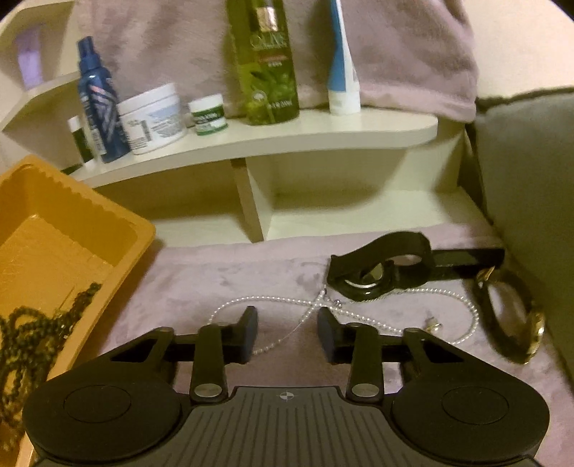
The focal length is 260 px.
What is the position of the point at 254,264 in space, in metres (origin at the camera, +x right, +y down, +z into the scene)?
(-0.026, 0.015, 0.222)

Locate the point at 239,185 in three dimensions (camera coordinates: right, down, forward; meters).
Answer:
(-0.038, -0.050, 0.214)

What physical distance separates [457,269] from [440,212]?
0.332 feet

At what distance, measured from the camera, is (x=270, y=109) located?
0.20m

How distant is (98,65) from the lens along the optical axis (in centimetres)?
17.8

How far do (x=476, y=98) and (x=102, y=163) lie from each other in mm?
423

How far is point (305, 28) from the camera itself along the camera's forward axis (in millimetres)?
179

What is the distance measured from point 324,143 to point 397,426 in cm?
17.4

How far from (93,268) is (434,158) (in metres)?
0.39

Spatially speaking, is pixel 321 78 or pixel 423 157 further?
pixel 423 157

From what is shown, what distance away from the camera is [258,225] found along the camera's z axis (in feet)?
0.78

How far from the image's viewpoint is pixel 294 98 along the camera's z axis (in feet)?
0.66

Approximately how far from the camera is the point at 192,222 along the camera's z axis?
298 millimetres

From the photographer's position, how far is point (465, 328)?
0.471 feet

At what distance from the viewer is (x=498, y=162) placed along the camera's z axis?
0.579 ft

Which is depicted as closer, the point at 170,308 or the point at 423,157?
the point at 170,308

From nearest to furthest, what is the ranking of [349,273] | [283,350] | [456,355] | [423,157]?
1. [456,355]
2. [283,350]
3. [349,273]
4. [423,157]

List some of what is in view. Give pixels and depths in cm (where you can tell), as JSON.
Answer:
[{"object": "small earring", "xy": [434, 325], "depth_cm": 14.9}, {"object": "blue spray bottle", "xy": [97, 104], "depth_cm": 19.5}, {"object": "white jar", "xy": [153, 117], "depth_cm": 20.0}, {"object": "small green-labelled jar", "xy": [210, 115], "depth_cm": 21.0}, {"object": "gold watch", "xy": [513, 323]}, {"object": "black strap watch", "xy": [377, 266], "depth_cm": 18.9}]
